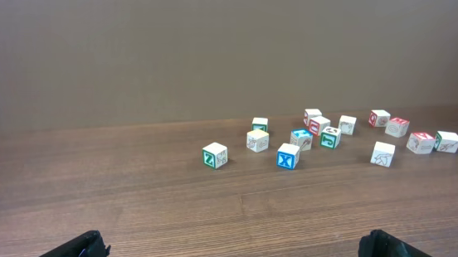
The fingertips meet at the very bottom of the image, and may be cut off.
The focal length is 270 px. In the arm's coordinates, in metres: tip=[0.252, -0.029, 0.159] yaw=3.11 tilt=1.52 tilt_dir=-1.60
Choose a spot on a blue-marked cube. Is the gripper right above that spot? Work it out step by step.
Blue-marked cube: at (289, 150)
Where the gripper would land: below the picture
Error right in the picture ≈ 0.086 m
Error up in the picture ≈ 0.323 m
Picture right, in the arm's axes = (cos(yaw), sin(yaw)) = (cos(3.11), sin(3.11)) = (-1.000, 0.032)
Picture up, in the arm's axes = (-sin(yaw), cos(yaw)) = (-0.032, -1.000)
Move = error right * picture right + error up * picture up = 0.086 * (-1.000, 0.032) + 0.323 * (-0.032, -1.000) = (-0.096, -0.320) m
New position = tip + move = (0.252, -0.029) + (-0.096, -0.320) = (0.156, -0.349) m
Length of the move = sqrt((-0.096)^2 + (-0.320)^2) = 0.334 m
Lined up (within 0.02 m)? 0.334 >= 0.02, so no
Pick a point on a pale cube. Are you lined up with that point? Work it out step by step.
Pale cube: at (384, 149)
Where the gripper would land: below the picture
Error right in the picture ≈ 0.248 m
Error up in the picture ≈ 0.329 m
Picture right, in the arm's axes = (cos(yaw), sin(yaw)) = (cos(3.11), sin(3.11)) = (-1.000, 0.032)
Picture up, in the arm's axes = (-sin(yaw), cos(yaw)) = (-0.032, -1.000)
Move = error right * picture right + error up * picture up = 0.248 * (-1.000, 0.032) + 0.329 * (-0.032, -1.000) = (-0.259, -0.321) m
New position = tip + move = (0.252, -0.029) + (-0.259, -0.321) = (-0.007, -0.350) m
Length of the move = sqrt((-0.259)^2 + (-0.321)^2) = 0.412 m
Lined up (within 0.02 m)? 0.412 >= 0.02, so no
